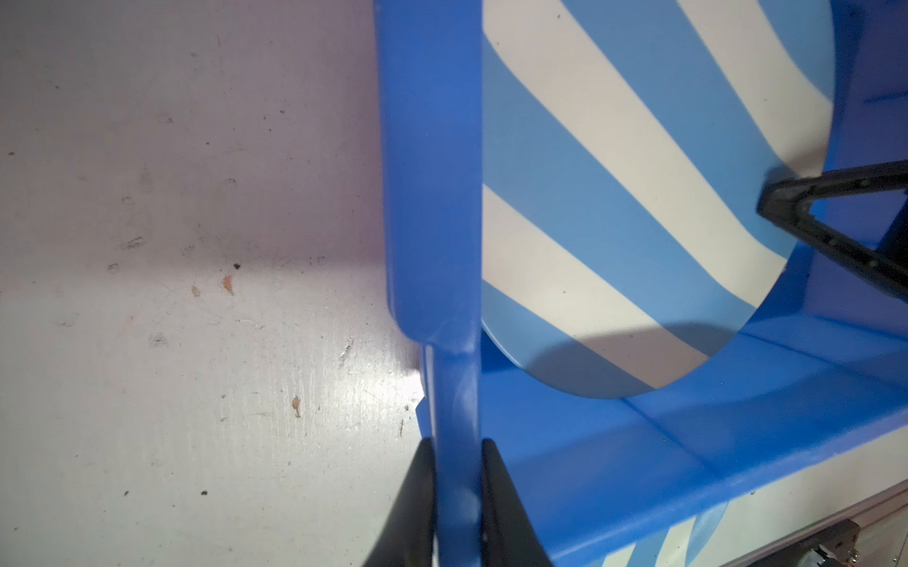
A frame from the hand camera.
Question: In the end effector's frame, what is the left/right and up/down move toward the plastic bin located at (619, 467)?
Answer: 2.5 inches to the right, then 1.1 inches down

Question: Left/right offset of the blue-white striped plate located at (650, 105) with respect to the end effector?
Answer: 3.2 inches to the right

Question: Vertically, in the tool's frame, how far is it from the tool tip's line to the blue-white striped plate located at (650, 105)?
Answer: 3.5 inches up

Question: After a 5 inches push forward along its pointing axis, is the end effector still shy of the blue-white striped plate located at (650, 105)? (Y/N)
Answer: N

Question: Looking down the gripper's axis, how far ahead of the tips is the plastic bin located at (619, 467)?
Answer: 0.6 inches

